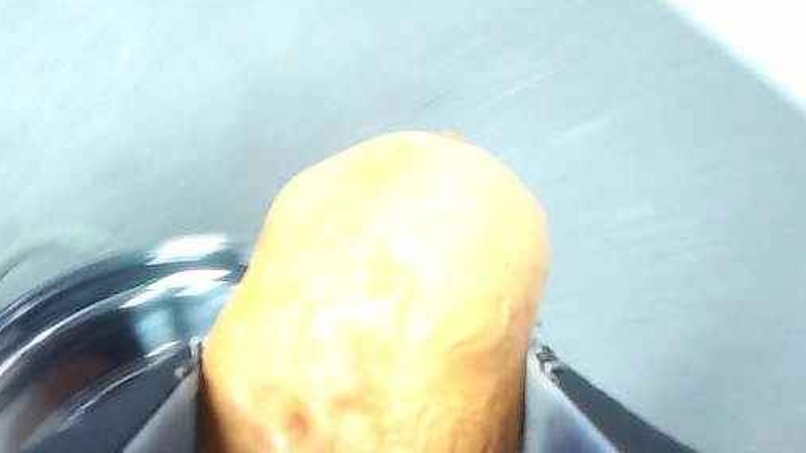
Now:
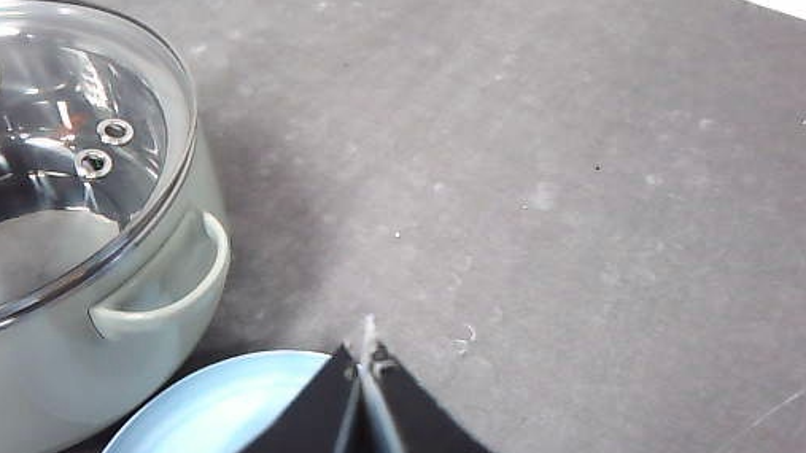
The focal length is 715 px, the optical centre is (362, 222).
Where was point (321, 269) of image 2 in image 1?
out of view
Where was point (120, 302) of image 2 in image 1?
out of view
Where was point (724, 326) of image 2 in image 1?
out of view
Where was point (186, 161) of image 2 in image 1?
out of view
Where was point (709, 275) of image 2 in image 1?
out of view
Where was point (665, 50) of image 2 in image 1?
out of view
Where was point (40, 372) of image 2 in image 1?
out of view
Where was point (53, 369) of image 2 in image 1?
out of view
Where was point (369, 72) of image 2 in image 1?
[676, 342]
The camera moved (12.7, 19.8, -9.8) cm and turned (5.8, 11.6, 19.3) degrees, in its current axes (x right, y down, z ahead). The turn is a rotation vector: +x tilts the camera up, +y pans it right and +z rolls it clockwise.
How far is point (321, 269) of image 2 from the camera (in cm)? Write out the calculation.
In image 1: out of view, so can't triangulate
Estimated depth ≈ 47.3 cm
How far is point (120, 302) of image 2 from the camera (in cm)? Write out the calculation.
In image 1: out of view, so can't triangulate
Estimated depth ≈ 31.4 cm
